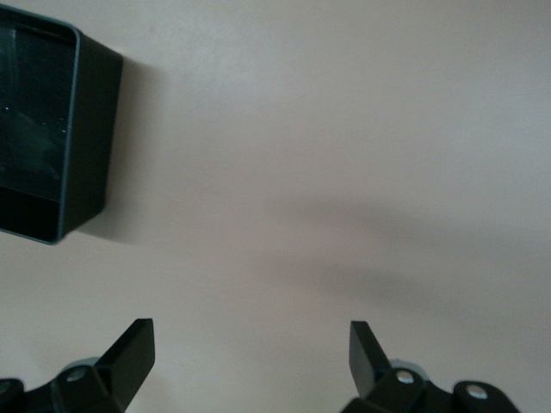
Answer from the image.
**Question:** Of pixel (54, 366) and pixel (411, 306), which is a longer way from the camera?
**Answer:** Pixel (54, 366).

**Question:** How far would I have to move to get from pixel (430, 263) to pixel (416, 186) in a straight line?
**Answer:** 11.2 cm.

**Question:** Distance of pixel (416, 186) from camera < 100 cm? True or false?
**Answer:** True.

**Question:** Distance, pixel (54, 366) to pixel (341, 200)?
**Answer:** 54.5 cm.

